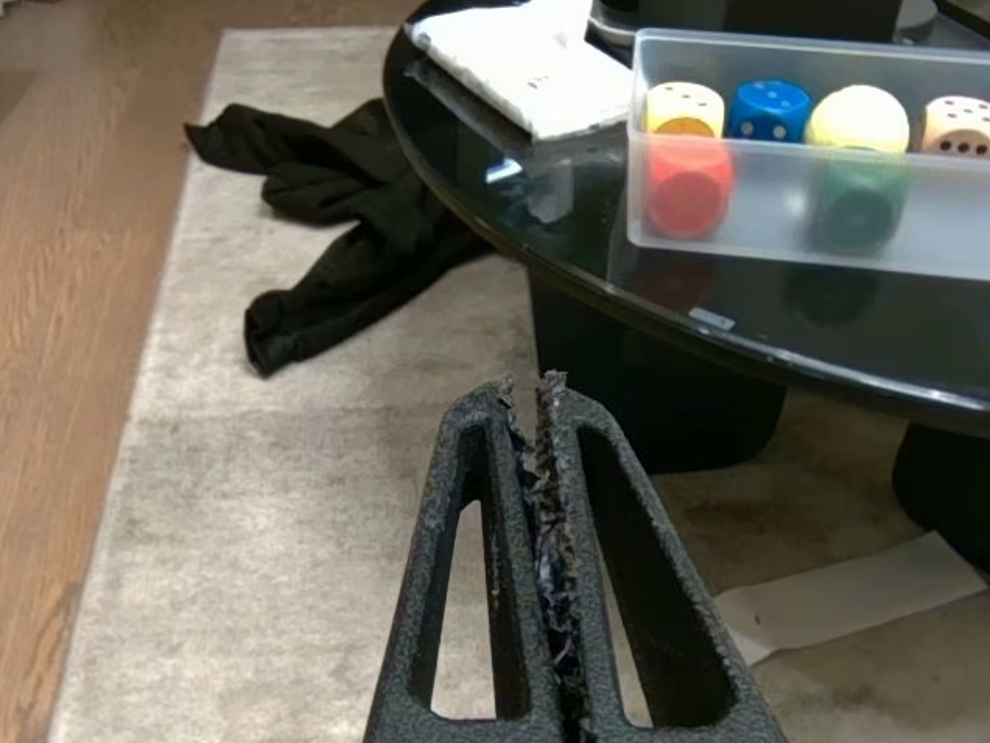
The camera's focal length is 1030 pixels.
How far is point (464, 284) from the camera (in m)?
1.341
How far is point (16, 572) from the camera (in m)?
0.971
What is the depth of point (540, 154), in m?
0.712
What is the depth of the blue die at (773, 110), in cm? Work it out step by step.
True span ~ 4.7 cm
Endpoints: (732, 106), (808, 114)
Span in the image = sqrt((808 - 732)**2 + (114 - 106)**2) = 76 px
Depth = focal length * true span / span in the image = 1030 * 4.7 / 76 = 63.7 cm
